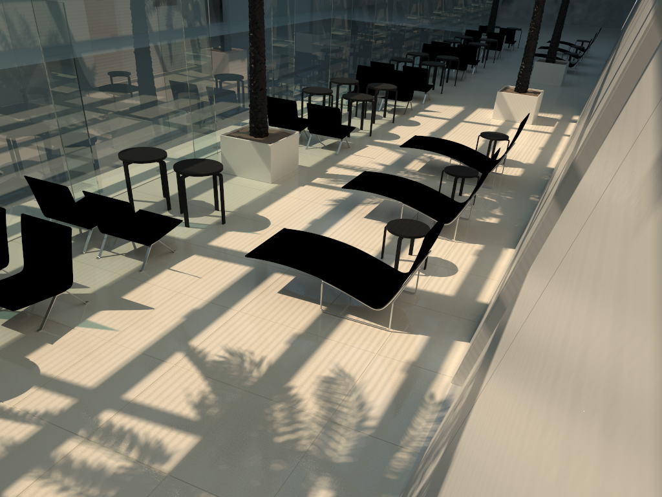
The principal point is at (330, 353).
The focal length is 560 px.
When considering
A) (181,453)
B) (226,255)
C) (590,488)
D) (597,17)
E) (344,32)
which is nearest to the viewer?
(590,488)

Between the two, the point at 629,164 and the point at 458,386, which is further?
the point at 458,386

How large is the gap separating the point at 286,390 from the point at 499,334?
3.18 meters

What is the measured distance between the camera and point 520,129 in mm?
9585

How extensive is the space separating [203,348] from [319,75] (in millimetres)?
10490

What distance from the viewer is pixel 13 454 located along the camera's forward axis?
14.4 feet

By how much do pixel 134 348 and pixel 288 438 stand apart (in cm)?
198

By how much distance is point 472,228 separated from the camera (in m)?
8.53

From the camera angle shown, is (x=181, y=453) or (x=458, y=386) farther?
(x=458, y=386)

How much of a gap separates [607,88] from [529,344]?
455 cm

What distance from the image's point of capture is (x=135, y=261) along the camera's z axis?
709cm

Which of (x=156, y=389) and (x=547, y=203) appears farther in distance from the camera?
(x=156, y=389)

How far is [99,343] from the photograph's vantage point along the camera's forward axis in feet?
18.4

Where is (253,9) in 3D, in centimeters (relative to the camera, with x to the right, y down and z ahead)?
(-120, -529, 867)

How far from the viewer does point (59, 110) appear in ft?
24.2

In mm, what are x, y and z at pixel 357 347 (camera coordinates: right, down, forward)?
(277, -58, 5809)

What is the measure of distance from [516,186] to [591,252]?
1004 cm

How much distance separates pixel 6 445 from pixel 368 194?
6.85 m

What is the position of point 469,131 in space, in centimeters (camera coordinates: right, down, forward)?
(324, -520, 1323)

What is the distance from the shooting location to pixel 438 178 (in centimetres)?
1035

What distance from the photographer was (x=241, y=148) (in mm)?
9536

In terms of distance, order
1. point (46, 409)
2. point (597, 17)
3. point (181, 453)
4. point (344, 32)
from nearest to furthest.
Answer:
1. point (181, 453)
2. point (46, 409)
3. point (344, 32)
4. point (597, 17)

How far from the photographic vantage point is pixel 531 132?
13.4m
